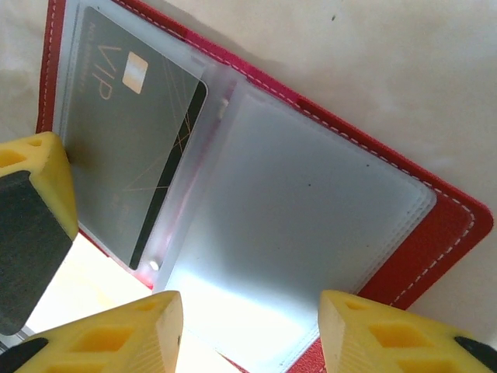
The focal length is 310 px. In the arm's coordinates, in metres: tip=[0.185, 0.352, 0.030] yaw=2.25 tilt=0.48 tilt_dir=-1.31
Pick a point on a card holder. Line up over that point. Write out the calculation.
Card holder: at (287, 206)
Spot straight below the gripper: (267, 282)
Error right in the picture ~ 0.006 m
Error up in the picture ~ 0.028 m
Picture right, in the arm's axes = (cos(yaw), sin(yaw)) = (cos(2.25), sin(2.25)) = (-0.628, 0.778)
Picture up, in the arm's axes = (-sin(yaw), cos(yaw)) = (-0.778, -0.628)
Move = error right * picture right + error up * picture up = 0.006 * (-0.628, 0.778) + 0.028 * (-0.778, -0.628) = (-0.026, -0.013) m
New position = tip + move = (0.185, 0.352) + (-0.026, -0.013) = (0.159, 0.339) m
Distance to move = sqrt((-0.026)**2 + (-0.013)**2) = 0.029 m
Already lined up (within 0.02 m)? 0.029 >= 0.02, so no
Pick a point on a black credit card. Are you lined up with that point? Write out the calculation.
Black credit card: at (133, 109)
Spot straight below the gripper: (267, 282)
Error right in the picture ~ -0.048 m
Error up in the picture ~ 0.058 m
Picture right, in the arm's axes = (cos(yaw), sin(yaw)) = (cos(2.25), sin(2.25)) = (-0.628, 0.778)
Picture up, in the arm's axes = (-sin(yaw), cos(yaw)) = (-0.778, -0.628)
Move = error right * picture right + error up * picture up = -0.048 * (-0.628, 0.778) + 0.058 * (-0.778, -0.628) = (-0.015, -0.074) m
New position = tip + move = (0.185, 0.352) + (-0.015, -0.074) = (0.170, 0.278) m
Distance to move = sqrt((-0.015)**2 + (-0.074)**2) = 0.076 m
Lined up (within 0.02 m)? 0.076 >= 0.02, so no
